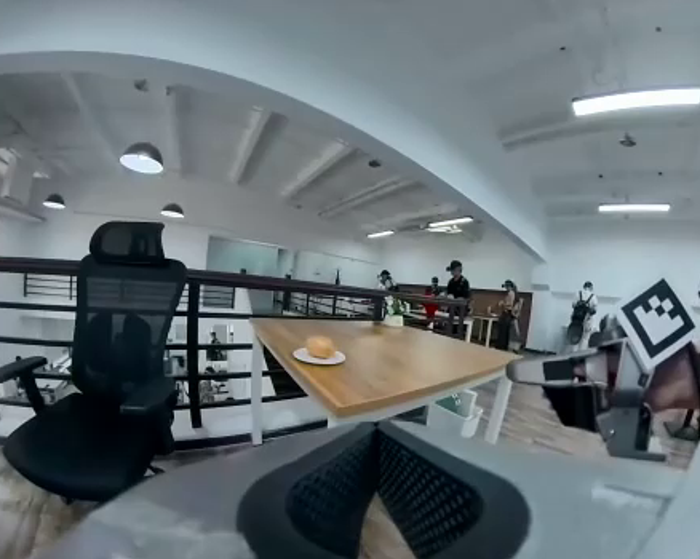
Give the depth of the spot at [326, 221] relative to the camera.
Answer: 6.84 m, roughly.
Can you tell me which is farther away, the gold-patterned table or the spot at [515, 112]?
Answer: I don't see any gold-patterned table in this image.
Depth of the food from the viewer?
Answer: Somewhere near 0.65 m.
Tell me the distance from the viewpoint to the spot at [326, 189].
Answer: The camera is 5.70 m from the spot at [326, 189].
